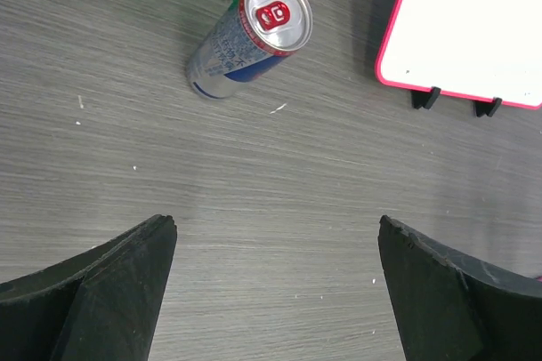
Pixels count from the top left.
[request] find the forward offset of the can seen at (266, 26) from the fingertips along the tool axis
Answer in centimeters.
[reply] 13.6 cm.
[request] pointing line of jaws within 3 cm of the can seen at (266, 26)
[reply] Yes.
